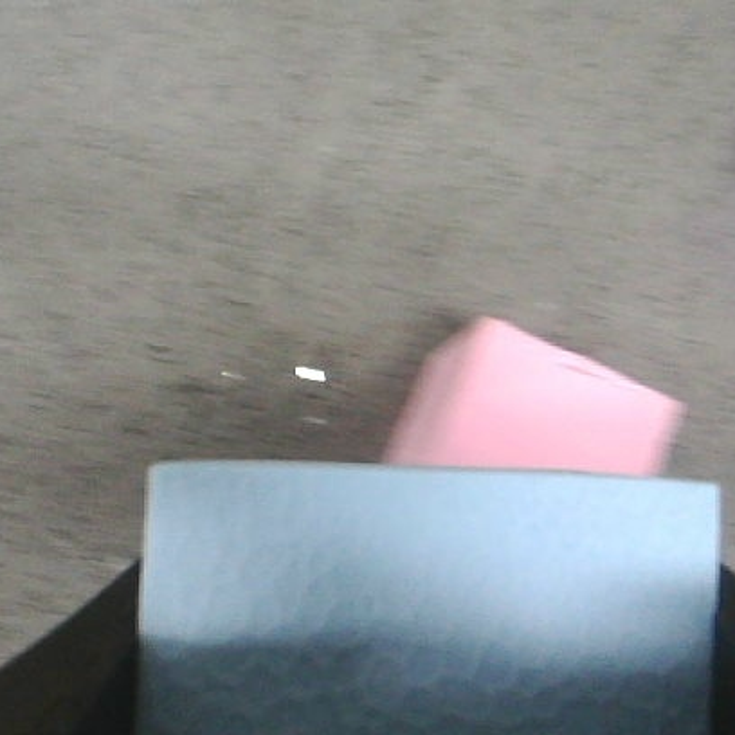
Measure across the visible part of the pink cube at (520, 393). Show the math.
Real size ≈ 8.5 cm
Edges: (413, 389), (677, 401)
Size in the image = √((677 - 413)² + (401 - 389)²) = 264 px
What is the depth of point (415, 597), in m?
0.09
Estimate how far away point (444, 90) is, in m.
0.32
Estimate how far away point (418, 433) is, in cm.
26.1
